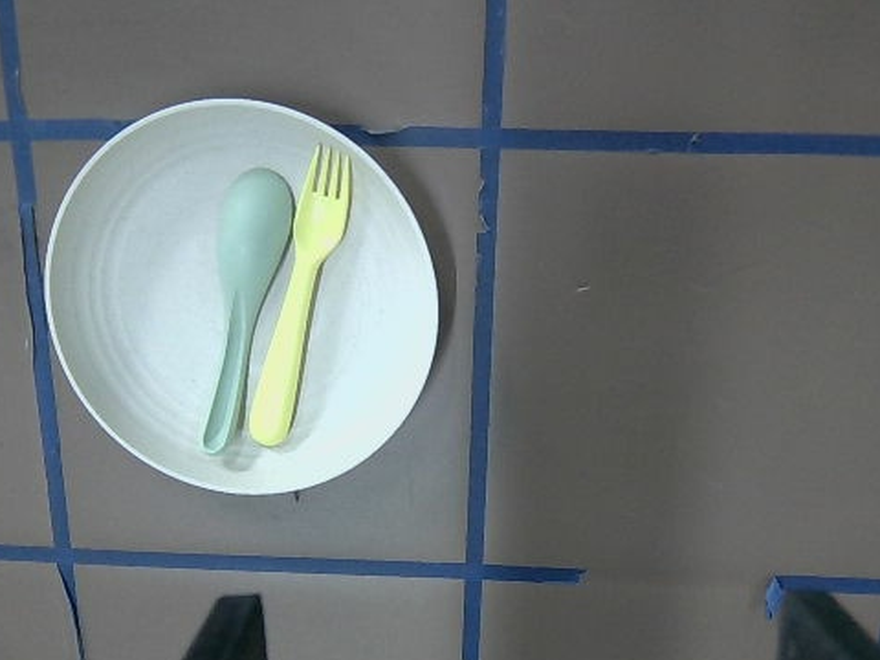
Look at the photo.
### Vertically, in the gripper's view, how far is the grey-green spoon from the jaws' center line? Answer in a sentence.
In the gripper's frame, the grey-green spoon sits relative to its pointing line, up or down, at 43 millimeters up.

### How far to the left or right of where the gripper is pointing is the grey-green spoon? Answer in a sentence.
Measured sideways from the fingers, the position of the grey-green spoon is 130 millimeters to the left.

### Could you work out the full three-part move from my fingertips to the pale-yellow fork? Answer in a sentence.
Getting the fingertips onto the pale-yellow fork requires moving 103 millimeters to the left, 28 millimeters up and 295 millimeters forward.

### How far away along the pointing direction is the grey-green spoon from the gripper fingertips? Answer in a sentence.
Counting only the direction the gripper points, the grey-green spoon is ahead of the jaw tips by 292 millimeters.

